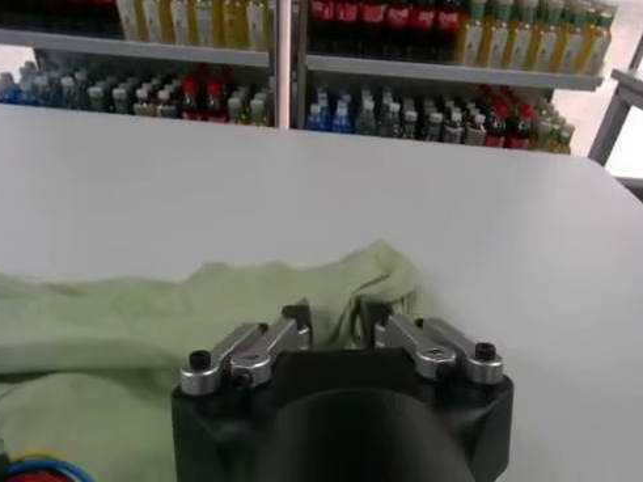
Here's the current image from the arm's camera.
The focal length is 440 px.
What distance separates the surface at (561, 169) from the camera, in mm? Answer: It's roughly 520 mm from the lens.
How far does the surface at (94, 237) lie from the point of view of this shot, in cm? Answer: 36.0 cm, roughly.
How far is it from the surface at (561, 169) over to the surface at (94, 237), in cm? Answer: Somewhere around 51.2 cm.
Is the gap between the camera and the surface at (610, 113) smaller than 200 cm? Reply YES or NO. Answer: YES
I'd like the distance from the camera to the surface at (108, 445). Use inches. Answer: Its depth is about 8.3 in.
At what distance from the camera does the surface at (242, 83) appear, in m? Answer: Roughly 1.514 m.
